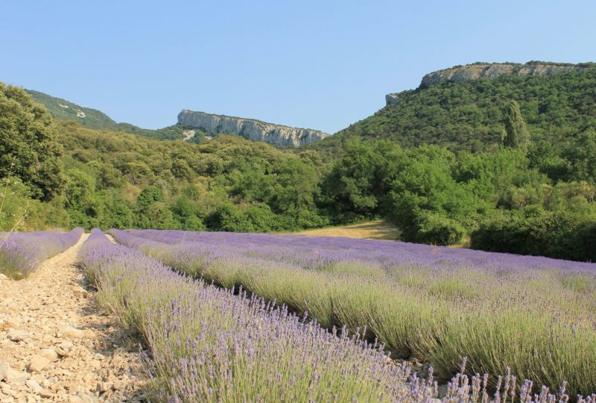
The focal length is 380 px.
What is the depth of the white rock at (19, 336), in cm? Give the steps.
Edge pixels: (8, 335), (28, 335)
Real size ≈ 16.2 cm
Size in pixels = 28 - 8 = 20 px
Distance from the camera = focal length · real size / size in pixels = 380 · 16.2 / 20 = 307.8 cm
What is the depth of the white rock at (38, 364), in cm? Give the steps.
Edge pixels: (28, 363), (50, 363)
Real size ≈ 13.5 cm
Size in pixels = 50 - 28 = 22 px
Distance from the camera = focal length · real size / size in pixels = 380 · 13.5 / 22 = 233.2 cm
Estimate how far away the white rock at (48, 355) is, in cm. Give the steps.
Edge pixels: (40, 350), (57, 360)
Real size ≈ 13.2 cm
Size in pixels = √((57 - 40)² + (360 - 350)²) = 20 px
Distance from the camera = focal length · real size / size in pixels = 380 · 13.2 / 20 = 250.8 cm
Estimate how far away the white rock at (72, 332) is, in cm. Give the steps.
Edge pixels: (58, 331), (83, 333)
Real size ≈ 20.3 cm
Size in pixels = √((83 - 58)² + (333 - 331)²) = 25 px
Distance from the camera = focal length · real size / size in pixels = 380 · 20.3 / 25 = 308.6 cm
